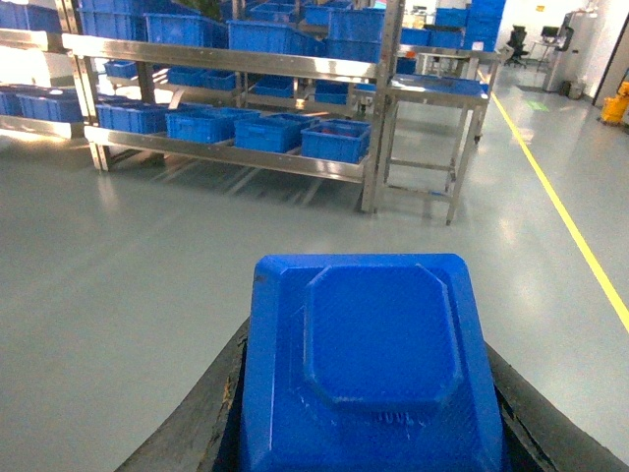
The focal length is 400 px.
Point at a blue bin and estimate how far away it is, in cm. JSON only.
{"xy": [368, 373], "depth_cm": 6.6}
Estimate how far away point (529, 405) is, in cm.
6.8
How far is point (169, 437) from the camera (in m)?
0.060
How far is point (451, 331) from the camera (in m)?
0.071
